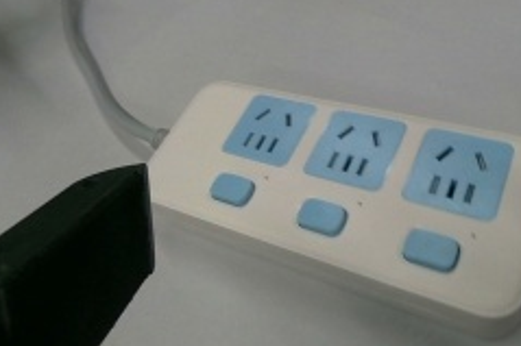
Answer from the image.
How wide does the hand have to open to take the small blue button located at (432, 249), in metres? 0.012 m
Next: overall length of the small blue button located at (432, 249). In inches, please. 0.7 in
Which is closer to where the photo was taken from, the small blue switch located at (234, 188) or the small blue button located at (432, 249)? the small blue button
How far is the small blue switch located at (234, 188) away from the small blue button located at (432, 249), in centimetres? 8.3 cm
